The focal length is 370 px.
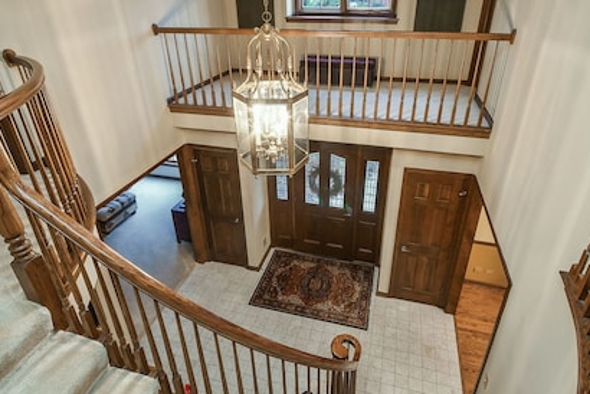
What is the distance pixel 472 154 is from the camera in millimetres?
3606

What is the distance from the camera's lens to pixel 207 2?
15.5ft

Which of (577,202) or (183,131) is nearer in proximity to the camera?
(577,202)

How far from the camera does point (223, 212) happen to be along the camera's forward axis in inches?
210

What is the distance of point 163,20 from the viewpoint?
155 inches

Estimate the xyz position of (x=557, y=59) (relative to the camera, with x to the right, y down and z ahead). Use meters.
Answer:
(1.53, -0.81, 2.03)

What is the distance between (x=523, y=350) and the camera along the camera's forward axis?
7.69 ft

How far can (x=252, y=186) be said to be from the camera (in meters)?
5.11

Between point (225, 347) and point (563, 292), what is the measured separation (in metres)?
3.56

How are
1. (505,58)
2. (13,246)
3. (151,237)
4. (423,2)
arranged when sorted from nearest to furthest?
(13,246), (505,58), (423,2), (151,237)

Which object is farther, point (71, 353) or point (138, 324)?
point (138, 324)

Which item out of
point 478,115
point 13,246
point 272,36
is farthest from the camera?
point 478,115

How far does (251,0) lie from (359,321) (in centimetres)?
455

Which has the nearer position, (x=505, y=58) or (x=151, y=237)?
(x=505, y=58)

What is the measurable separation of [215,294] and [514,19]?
4.75m

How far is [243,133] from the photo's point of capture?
93.3 inches

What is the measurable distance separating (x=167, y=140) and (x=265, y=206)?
1800mm

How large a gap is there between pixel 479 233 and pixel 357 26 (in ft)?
11.5

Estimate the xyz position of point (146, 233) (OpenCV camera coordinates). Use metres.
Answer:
(-2.64, 0.61, 6.65)

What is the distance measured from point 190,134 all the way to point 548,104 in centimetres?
386

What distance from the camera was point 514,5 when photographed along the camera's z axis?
9.75 feet

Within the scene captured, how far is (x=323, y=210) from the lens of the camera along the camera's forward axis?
537 cm

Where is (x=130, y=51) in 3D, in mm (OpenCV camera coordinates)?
(-1652, -1480, 3551)
